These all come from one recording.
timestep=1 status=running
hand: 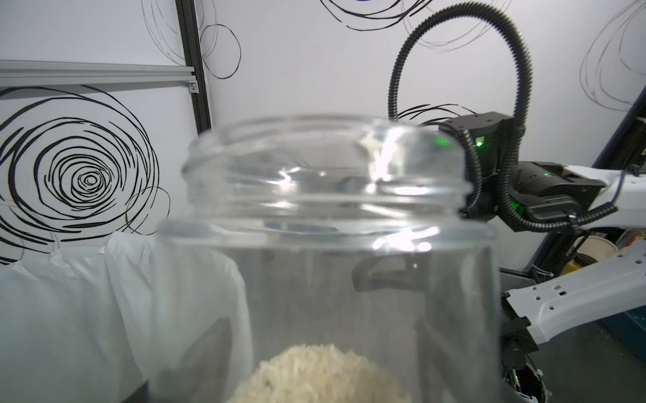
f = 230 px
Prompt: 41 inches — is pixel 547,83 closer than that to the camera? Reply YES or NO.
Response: YES.

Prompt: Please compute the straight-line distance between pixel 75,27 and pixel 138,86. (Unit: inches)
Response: 5

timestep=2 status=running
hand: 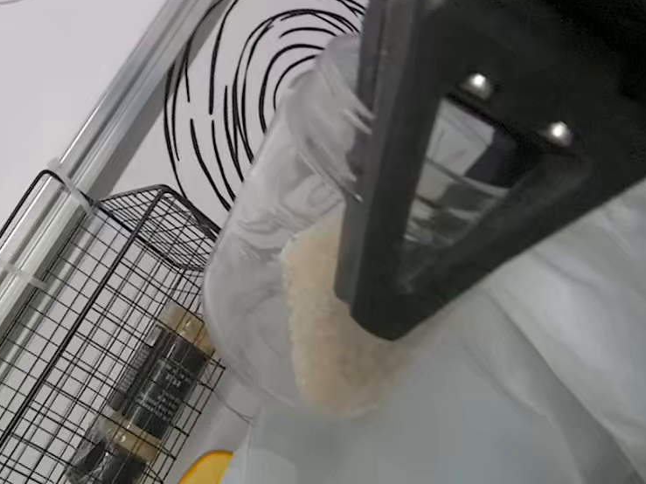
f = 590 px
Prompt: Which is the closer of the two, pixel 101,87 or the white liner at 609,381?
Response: white liner at 609,381

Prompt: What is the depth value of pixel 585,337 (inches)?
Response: 11

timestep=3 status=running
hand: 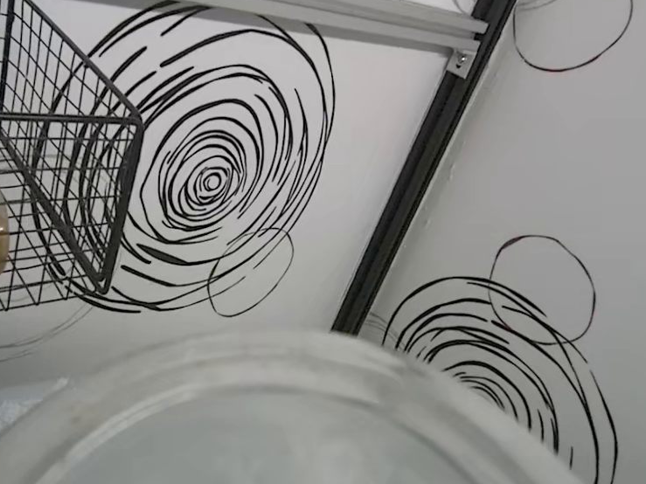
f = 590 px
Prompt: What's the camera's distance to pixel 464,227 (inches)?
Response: 30

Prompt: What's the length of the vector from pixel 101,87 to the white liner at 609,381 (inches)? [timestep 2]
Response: 15

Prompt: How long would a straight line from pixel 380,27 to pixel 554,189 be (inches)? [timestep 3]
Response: 11

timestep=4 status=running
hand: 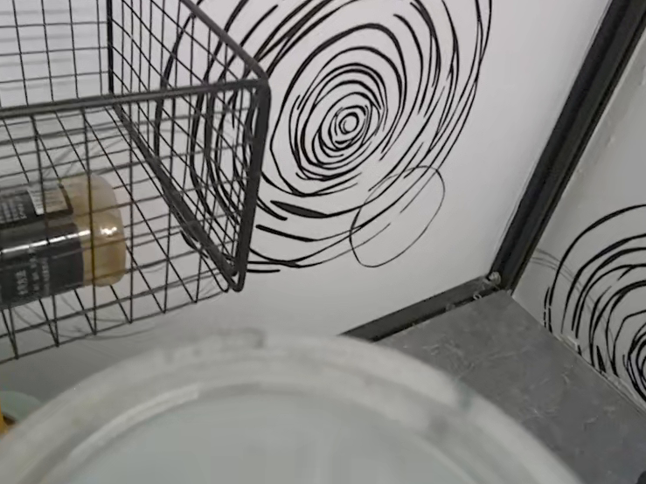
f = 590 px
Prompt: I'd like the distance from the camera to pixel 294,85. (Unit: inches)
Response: 17

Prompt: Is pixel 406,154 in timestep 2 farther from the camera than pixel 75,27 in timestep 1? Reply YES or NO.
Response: NO.

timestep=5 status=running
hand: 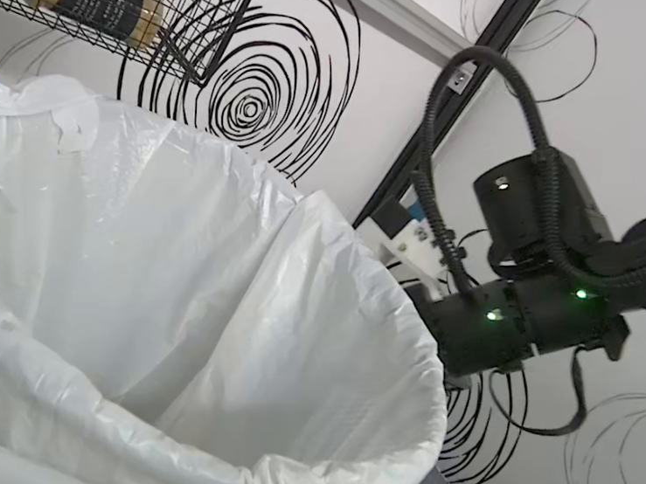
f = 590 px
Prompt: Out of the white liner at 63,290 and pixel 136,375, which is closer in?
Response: white liner at 63,290

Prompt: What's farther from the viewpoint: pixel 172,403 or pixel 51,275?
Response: pixel 172,403

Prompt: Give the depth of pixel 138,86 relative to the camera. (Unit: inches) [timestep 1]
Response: 19

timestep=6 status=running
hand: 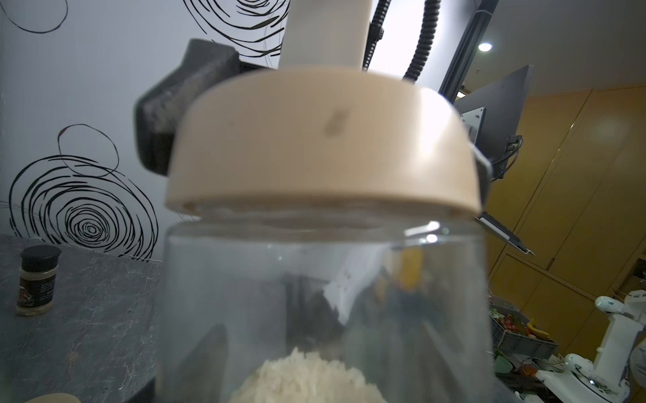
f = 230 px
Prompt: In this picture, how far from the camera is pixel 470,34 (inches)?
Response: 24

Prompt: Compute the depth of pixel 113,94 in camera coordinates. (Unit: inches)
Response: 20

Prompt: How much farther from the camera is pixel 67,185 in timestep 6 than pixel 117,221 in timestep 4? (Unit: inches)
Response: 14

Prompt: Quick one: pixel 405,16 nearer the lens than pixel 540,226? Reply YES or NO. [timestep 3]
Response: YES.

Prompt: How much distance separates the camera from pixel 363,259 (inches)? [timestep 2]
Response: 6

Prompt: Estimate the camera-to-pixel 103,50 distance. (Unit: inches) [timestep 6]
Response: 19

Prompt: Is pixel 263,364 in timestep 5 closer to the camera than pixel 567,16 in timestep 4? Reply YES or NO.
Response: YES.

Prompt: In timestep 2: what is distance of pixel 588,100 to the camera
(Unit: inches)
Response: 5

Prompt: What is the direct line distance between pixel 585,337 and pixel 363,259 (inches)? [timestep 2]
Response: 7

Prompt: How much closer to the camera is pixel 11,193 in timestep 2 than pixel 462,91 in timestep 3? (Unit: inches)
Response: 11

